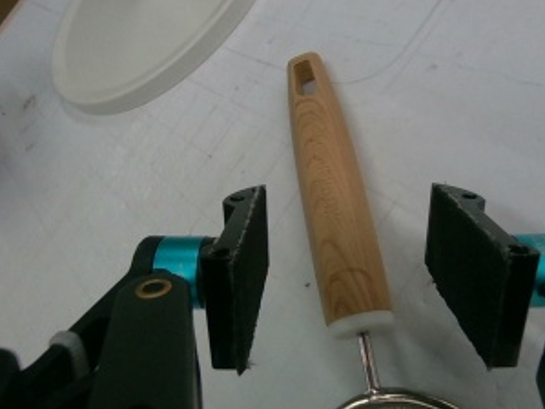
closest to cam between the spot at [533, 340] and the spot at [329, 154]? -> The spot at [533, 340].
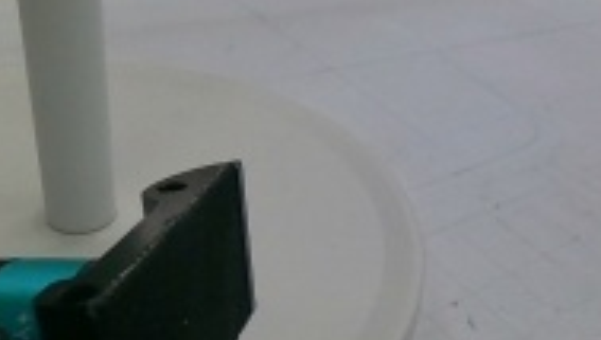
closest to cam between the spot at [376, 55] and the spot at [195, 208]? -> The spot at [195, 208].
